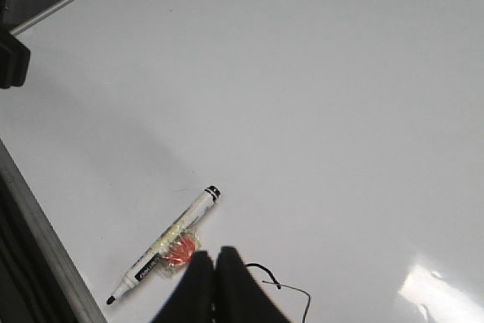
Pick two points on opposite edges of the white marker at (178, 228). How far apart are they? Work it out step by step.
True size: about 14.1 cm
Edge pixels: (107, 303), (217, 188)
Size in pixels = sqrt((217 - 107)^2 + (303 - 188)^2) = 159 px
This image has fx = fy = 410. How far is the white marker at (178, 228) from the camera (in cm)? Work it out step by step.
Depth = focal length * true size / size in pixels = 410 * 14.1 / 159 = 36.4 cm
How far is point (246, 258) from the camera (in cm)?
36.6
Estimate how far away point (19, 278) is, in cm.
63.2
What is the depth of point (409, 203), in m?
0.361
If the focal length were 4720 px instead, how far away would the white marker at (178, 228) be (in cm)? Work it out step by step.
Depth = focal length * true size / size in pixels = 4720 * 14.1 / 159 = 418.6 cm
